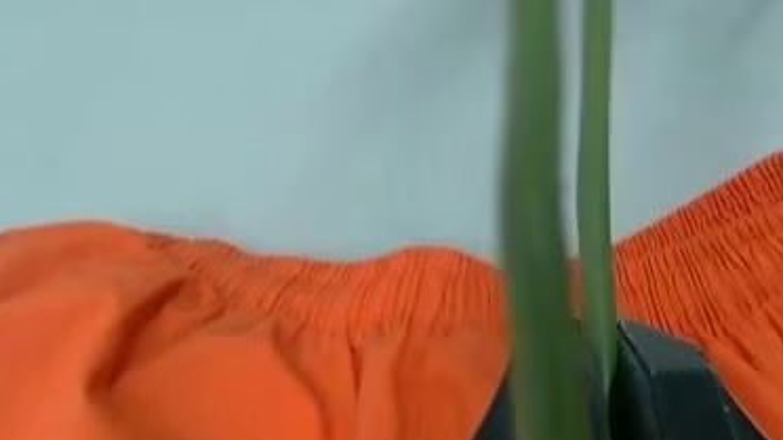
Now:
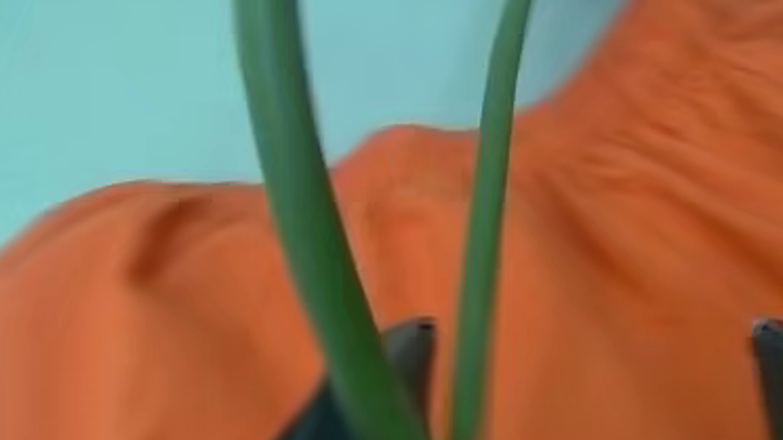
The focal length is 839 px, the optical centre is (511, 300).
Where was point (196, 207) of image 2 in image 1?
[191, 289]
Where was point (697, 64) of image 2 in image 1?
out of view
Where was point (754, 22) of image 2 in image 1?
out of view
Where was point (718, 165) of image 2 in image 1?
out of view
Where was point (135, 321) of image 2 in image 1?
[92, 431]
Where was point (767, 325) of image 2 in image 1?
on the gripper
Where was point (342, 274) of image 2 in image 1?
on the gripper
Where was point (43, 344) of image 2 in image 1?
out of view
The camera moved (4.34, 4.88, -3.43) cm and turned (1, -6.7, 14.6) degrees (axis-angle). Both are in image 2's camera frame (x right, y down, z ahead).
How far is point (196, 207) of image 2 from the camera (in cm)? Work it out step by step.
In image 1: (191, 289)
Lens distortion: small
With the camera's turn undone = (191, 289) rotated by (-1, 6.7, -14.6) degrees = (307, 370)
Parallax in y = 370 − 207 = 163 px
Pixels from centre = 370 − 300 = 70 px
Depth = (focal length × move down − pixels from centre × move ahead) / parallax = (839 × 4.88 − 70 × (-3.43)) / 163 = (4094.32 − (-240.1)) / 163 = 4334.42 / 163 = 26.6 cm
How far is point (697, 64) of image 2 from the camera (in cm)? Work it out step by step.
In image 1: out of view, so can't triangulate
Depth by eye ≈ 25.1 cm
